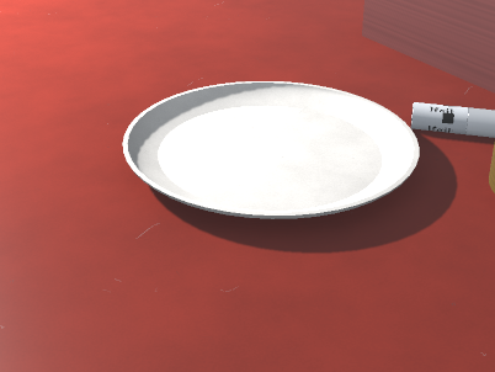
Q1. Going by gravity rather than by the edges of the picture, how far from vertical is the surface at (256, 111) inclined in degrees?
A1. 89°

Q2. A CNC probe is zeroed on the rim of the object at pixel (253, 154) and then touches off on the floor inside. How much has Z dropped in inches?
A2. 0.3 in

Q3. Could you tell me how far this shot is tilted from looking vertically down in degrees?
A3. 60°

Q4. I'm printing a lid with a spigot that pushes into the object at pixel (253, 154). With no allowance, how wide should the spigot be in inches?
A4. 5.5 in

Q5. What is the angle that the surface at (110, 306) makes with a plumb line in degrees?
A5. 90°

